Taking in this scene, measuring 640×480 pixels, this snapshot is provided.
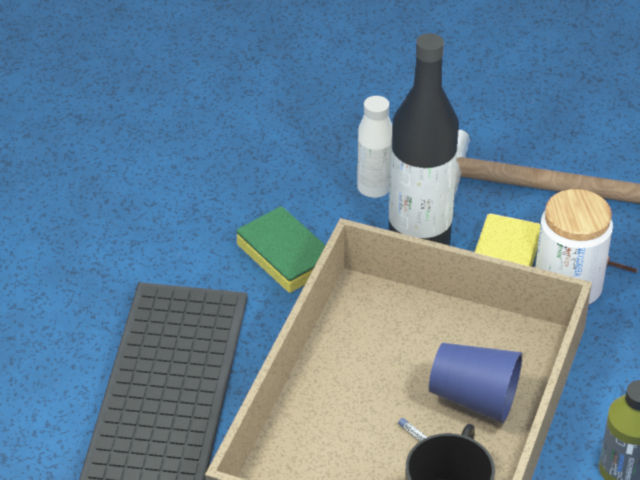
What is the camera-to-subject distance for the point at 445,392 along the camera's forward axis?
5.965ft

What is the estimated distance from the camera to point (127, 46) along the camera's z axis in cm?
232.4

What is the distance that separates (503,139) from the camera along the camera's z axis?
7.160ft

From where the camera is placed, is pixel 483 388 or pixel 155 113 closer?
pixel 483 388

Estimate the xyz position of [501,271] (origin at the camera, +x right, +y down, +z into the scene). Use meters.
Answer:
(0.206, 0.036, 1.920)

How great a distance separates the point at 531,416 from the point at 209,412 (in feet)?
1.153

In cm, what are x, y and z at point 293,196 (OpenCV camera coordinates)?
(-3.3, -5.4, 210.5)

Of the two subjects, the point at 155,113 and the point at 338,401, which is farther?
the point at 155,113

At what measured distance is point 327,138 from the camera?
218.4 centimetres

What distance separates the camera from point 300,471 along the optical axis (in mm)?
1792

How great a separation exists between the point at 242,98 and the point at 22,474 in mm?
662

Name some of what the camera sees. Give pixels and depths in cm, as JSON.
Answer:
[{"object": "jar", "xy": [576, 237], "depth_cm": 188.5}, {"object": "cup", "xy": [477, 378], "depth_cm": 179.7}]

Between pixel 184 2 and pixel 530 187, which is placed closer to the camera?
pixel 530 187

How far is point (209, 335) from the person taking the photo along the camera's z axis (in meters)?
1.913

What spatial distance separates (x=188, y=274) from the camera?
79.02 inches

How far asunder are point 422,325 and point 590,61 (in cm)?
55.3

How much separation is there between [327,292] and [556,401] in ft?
0.985

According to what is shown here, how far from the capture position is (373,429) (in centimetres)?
183.3
